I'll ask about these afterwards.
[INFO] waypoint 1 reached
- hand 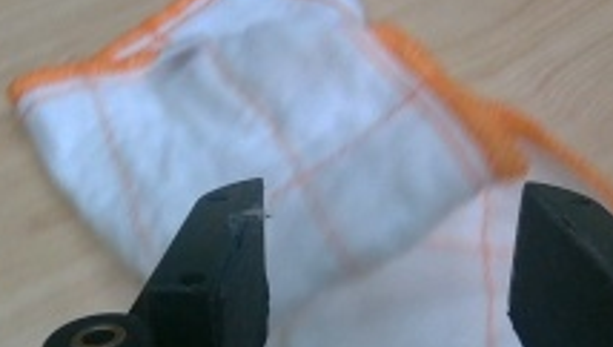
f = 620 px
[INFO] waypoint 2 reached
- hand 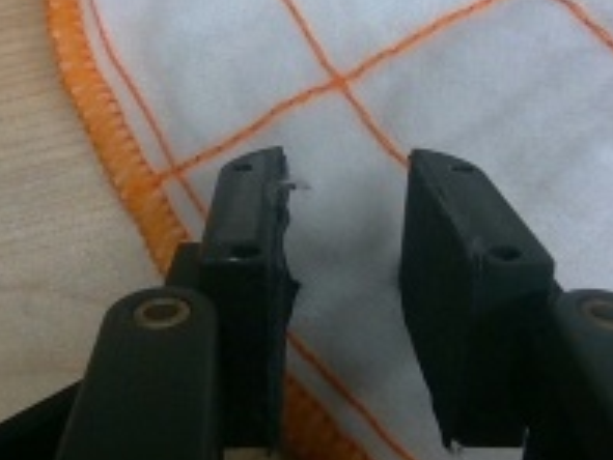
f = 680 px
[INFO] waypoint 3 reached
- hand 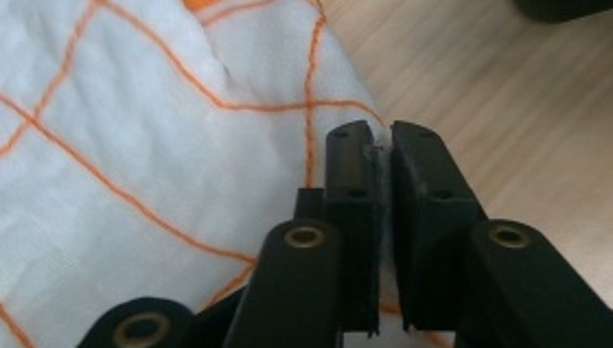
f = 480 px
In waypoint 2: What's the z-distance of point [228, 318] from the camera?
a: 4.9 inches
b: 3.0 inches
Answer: b
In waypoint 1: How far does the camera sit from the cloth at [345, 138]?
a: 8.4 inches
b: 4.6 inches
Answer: a
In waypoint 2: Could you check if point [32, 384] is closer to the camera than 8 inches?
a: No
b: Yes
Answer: b
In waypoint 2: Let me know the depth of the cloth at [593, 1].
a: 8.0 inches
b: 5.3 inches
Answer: b
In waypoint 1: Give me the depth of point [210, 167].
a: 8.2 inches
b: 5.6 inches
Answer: a
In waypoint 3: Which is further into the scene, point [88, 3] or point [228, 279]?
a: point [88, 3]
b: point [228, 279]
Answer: a
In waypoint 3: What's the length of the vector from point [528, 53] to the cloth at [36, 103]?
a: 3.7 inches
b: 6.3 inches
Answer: b
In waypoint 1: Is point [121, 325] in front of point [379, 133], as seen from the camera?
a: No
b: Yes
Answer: b
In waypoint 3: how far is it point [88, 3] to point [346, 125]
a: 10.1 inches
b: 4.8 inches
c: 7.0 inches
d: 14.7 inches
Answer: b
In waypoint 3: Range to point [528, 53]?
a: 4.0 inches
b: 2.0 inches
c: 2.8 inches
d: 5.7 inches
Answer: d
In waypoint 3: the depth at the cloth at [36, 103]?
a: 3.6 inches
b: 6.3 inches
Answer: b
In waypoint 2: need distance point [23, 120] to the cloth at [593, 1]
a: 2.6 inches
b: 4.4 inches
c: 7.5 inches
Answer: b
